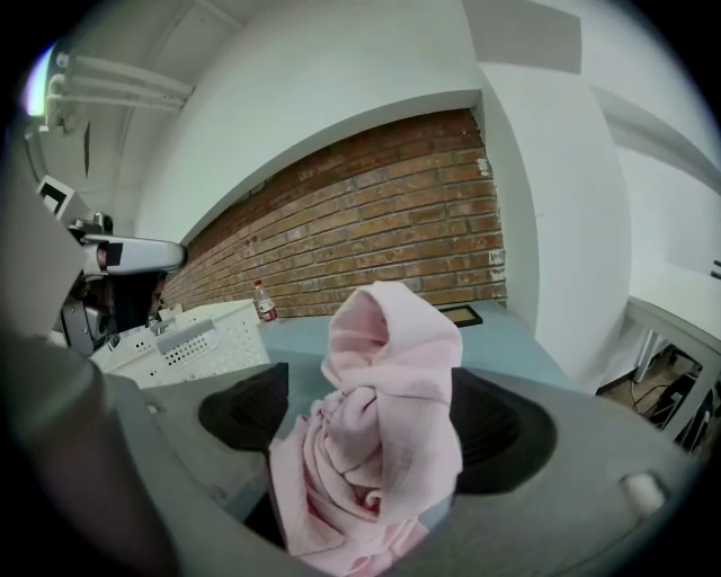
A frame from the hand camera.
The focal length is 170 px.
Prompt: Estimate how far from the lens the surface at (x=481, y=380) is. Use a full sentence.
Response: Seen from the camera, the surface at (x=481, y=380) lies at a depth of 6.5 cm.

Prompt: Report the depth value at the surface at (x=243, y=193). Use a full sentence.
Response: Measured from the camera, the surface at (x=243, y=193) is 67.1 cm away.

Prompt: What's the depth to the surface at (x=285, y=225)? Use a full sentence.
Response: The surface at (x=285, y=225) has a depth from the camera of 71.4 cm.

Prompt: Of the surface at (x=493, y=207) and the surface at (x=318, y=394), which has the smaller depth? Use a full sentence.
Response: Looking at the surface at (x=493, y=207) and the surface at (x=318, y=394), what sits nearer the lens is the surface at (x=318, y=394).

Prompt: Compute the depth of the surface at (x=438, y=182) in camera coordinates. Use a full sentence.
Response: Relative to the camera, the surface at (x=438, y=182) sits at a depth of 49.1 cm.

